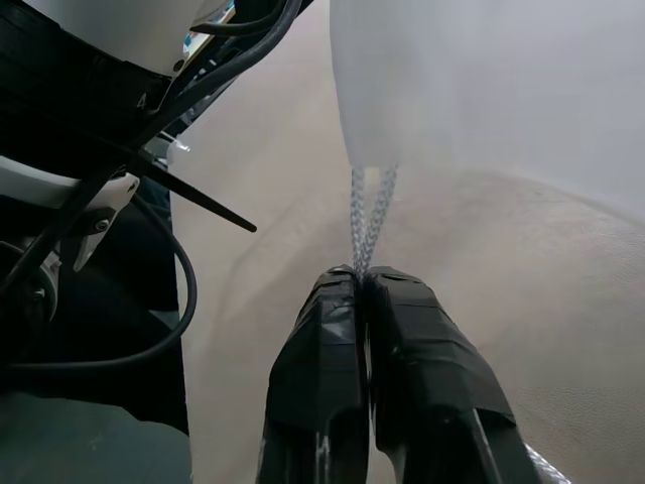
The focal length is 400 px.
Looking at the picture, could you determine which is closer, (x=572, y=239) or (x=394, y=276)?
(x=394, y=276)

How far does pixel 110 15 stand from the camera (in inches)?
4.52

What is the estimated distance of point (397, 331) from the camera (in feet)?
0.213

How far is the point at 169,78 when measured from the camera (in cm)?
13.9

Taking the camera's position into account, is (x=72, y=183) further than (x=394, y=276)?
Yes

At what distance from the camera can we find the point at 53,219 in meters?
0.129

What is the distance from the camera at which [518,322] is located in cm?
16.3

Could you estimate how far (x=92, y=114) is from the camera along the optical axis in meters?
0.129

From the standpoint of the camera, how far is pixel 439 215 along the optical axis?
0.681ft

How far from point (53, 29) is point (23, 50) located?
1.2cm

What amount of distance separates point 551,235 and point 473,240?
1.33 inches

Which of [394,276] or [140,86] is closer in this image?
[394,276]

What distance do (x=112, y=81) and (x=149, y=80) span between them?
1.2 cm

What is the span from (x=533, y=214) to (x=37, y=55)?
0.198 m

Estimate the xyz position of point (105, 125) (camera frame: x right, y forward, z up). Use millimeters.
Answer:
(-72, 133, 40)

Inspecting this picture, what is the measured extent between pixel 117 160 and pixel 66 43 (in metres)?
0.037

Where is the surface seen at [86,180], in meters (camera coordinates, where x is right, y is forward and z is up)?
(-0.078, 0.133, 0.021)

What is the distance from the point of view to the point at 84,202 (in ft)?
0.443

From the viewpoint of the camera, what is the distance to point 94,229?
15.9 cm

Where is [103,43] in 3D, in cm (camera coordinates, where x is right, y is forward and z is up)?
(-6.5, 11.9, 6.0)

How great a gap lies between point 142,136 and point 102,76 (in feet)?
0.076
